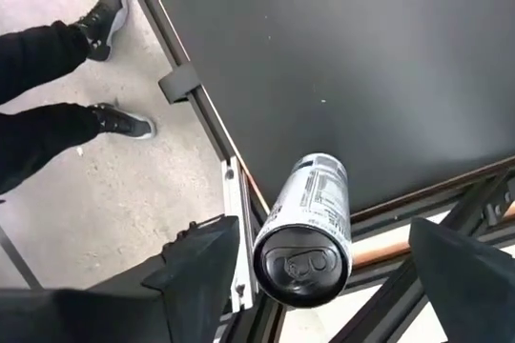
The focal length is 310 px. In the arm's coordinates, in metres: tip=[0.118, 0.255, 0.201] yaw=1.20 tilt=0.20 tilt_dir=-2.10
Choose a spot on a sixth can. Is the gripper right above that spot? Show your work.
Sixth can: at (308, 229)
Going straight down, the gripper lands at: (349, 127)
Error right in the picture ~ -0.014 m
Error up in the picture ~ -0.029 m
Picture right, in the arm's axes = (cos(yaw), sin(yaw)) = (cos(1.20), sin(1.20)) = (0.362, 0.932)
Picture up, in the arm's axes = (-sin(yaw), cos(yaw)) = (-0.932, 0.362)
Move = error right * picture right + error up * picture up = -0.014 * (0.362, 0.932) + (-0.029) * (-0.932, 0.362) = (0.022, -0.024) m
Target = tip + move = (0.118, 0.255) + (0.022, -0.024) = (0.140, 0.231) m
Length of the move = sqrt(0.022**2 + (-0.024)**2) = 0.033 m
Lined up (within 0.02 m)? 0.033 >= 0.02, so no
